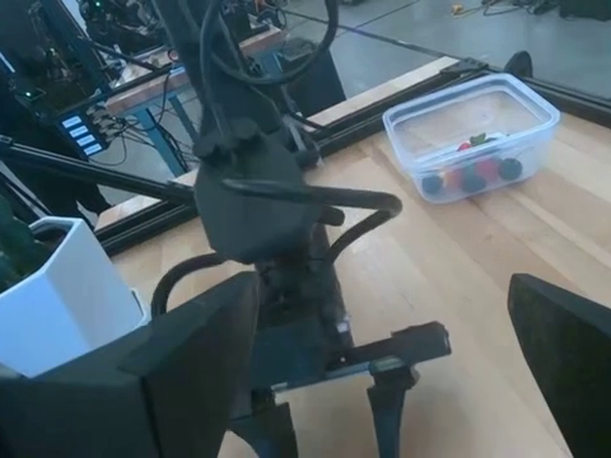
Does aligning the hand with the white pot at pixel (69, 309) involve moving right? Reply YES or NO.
NO.
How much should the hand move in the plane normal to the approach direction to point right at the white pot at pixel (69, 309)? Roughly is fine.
26 cm to the left, then 14 cm down.
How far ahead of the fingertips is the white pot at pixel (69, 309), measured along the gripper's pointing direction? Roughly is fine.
22 cm.
